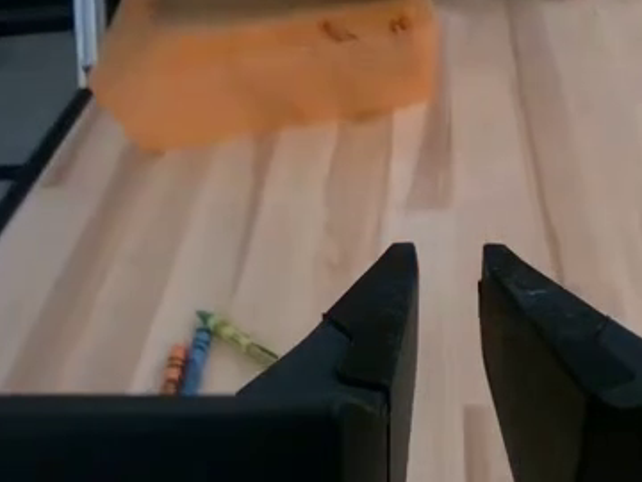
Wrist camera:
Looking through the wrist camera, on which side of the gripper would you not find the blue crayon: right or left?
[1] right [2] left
[1]

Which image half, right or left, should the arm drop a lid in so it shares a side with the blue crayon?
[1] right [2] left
[2]

